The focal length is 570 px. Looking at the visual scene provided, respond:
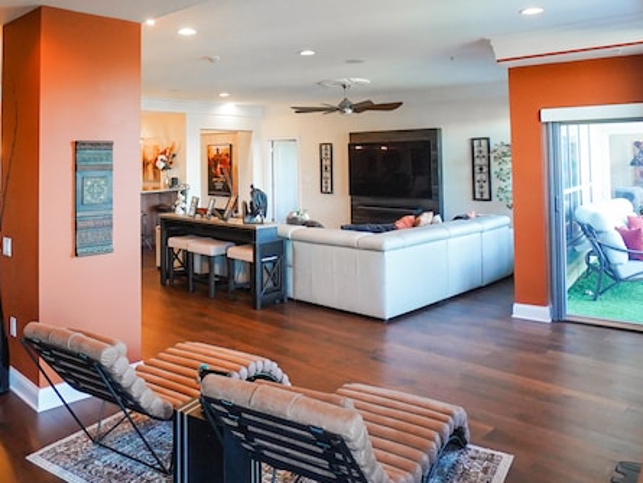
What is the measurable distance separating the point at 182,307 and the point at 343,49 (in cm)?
332

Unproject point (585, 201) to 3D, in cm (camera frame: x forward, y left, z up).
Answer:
(567, -266, 40)

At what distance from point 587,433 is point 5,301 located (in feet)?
12.8

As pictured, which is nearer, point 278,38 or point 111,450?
point 111,450

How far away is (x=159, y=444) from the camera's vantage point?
313 centimetres

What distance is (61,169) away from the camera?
3.67 m

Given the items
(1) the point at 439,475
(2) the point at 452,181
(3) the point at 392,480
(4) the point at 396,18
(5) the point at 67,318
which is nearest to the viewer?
(3) the point at 392,480

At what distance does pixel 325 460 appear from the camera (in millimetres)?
2011

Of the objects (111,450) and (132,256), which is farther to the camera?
(132,256)

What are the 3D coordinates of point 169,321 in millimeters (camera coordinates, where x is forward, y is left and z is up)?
(5780, 1551, -820)

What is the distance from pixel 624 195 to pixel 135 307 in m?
4.56

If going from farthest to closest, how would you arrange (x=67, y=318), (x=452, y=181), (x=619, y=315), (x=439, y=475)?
1. (x=452, y=181)
2. (x=619, y=315)
3. (x=67, y=318)
4. (x=439, y=475)

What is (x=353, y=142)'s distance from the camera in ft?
35.6

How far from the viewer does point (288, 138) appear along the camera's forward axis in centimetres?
1190

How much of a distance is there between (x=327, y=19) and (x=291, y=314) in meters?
2.99

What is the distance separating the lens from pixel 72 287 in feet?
12.4

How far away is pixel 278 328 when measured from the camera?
5.53 m

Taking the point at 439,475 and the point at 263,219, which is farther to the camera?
the point at 263,219

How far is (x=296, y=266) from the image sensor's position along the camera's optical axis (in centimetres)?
660

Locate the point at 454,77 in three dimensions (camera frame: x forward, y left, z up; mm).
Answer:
(8049, -1892, 2334)

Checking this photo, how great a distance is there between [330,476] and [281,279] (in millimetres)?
4564

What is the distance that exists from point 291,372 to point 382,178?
6.55m

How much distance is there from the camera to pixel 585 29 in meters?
4.81
